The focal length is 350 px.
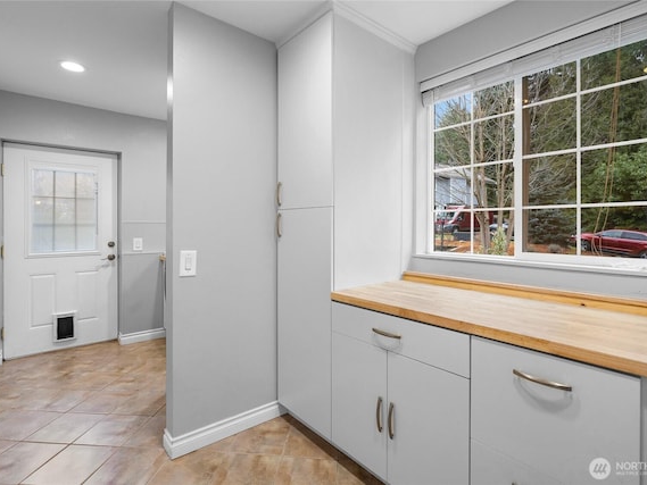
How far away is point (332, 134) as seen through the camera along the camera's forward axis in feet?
6.11

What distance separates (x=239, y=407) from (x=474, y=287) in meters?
1.57

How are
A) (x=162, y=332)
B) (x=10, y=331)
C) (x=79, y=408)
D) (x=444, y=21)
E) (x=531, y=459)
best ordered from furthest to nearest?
(x=162, y=332), (x=10, y=331), (x=79, y=408), (x=444, y=21), (x=531, y=459)

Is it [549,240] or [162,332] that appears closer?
[549,240]

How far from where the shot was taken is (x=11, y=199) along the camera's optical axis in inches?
129

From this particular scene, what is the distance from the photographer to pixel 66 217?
3584mm

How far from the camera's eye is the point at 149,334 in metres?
3.89

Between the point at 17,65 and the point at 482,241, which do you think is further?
the point at 17,65

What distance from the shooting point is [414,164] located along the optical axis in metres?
2.38

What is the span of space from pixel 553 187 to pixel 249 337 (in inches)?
76.2

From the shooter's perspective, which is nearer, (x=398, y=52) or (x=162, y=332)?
(x=398, y=52)

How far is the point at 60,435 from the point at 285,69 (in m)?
2.58

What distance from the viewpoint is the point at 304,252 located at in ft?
6.76

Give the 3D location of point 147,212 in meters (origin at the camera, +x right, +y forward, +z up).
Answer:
(-1.95, 3.91, 0.33)

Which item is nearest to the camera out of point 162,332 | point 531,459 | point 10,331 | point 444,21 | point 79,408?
point 531,459

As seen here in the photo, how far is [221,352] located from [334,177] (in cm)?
122

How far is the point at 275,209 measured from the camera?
90.1 inches

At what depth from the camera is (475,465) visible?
1.24 metres

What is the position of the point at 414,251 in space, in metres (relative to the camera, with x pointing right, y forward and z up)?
(0.62, 2.37, -0.06)

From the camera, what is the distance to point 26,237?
3355mm

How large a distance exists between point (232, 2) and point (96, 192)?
2.76 m

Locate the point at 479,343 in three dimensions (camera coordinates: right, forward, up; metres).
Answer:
(0.55, 1.23, -0.36)

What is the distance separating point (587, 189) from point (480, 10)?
1.14 metres
